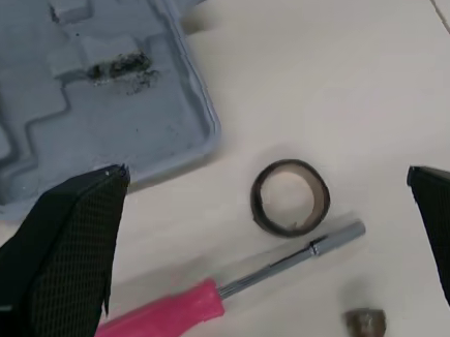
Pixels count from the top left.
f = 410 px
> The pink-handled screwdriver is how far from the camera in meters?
0.179 m
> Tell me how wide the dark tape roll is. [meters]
0.041 m
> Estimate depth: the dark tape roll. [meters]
0.229 m
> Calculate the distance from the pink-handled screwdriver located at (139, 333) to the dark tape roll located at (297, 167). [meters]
0.116 m
